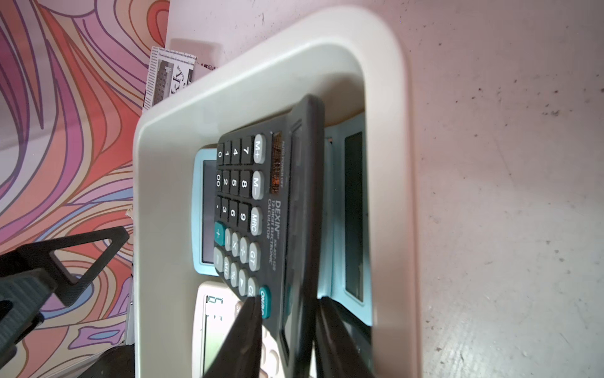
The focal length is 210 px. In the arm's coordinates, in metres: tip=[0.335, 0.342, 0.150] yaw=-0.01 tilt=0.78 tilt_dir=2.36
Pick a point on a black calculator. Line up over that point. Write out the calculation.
Black calculator: at (261, 202)
Spot straight below the gripper: (293, 309)
Offset right in the image ≈ -0.026 m
Offset up in the image ≈ 0.044 m
Image right, in the arm's axes = (cos(yaw), sin(yaw)) = (cos(-0.01), sin(-0.01)) = (1.000, -0.010)
Image up, in the arm's axes = (-sin(yaw), cos(yaw)) = (0.010, 1.000)
Move = offset right · image right + offset up · image up = -0.026 · (1.000, -0.010) + 0.044 · (0.010, 1.000) = (-0.026, 0.044) m
New position = tip + move = (0.335, 0.342) + (-0.026, 0.044) = (0.309, 0.386) m
Distance to move = √((-0.026)² + 0.044²) = 0.051 m
Lined up before the move (within 0.02 m)? 0.051 ≥ 0.02, so no
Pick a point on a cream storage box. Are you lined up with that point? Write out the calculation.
Cream storage box: at (156, 197)
Spot straight below the gripper: (293, 309)
Offset right in the image ≈ -0.147 m
Offset up in the image ≈ 0.048 m
Image right, in the arm's axes = (cos(yaw), sin(yaw)) = (cos(-0.01), sin(-0.01)) = (1.000, -0.010)
Image up, in the arm's axes = (-sin(yaw), cos(yaw)) = (0.010, 1.000)
Move = offset right · image right + offset up · image up = -0.147 · (1.000, -0.010) + 0.048 · (0.010, 1.000) = (-0.147, 0.049) m
New position = tip + move = (0.335, 0.342) + (-0.147, 0.049) = (0.188, 0.391) m
Distance to move = √((-0.147)² + 0.049²) = 0.155 m
Lined up (within 0.02 m)? 0.155 ≥ 0.02, so no
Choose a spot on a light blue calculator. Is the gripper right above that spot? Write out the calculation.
Light blue calculator: at (201, 209)
Spot straight below the gripper: (293, 309)
Offset right in the image ≈ -0.131 m
Offset up in the image ≈ 0.037 m
Image right, in the arm's axes = (cos(yaw), sin(yaw)) = (cos(-0.01), sin(-0.01)) = (1.000, -0.010)
Image up, in the arm's axes = (-sin(yaw), cos(yaw)) = (0.010, 1.000)
Move = offset right · image right + offset up · image up = -0.131 · (1.000, -0.010) + 0.037 · (0.010, 1.000) = (-0.131, 0.038) m
New position = tip + move = (0.335, 0.342) + (-0.131, 0.038) = (0.204, 0.380) m
Distance to move = √((-0.131)² + 0.038²) = 0.136 m
Lined up (within 0.02 m)? 0.136 ≥ 0.02, so no
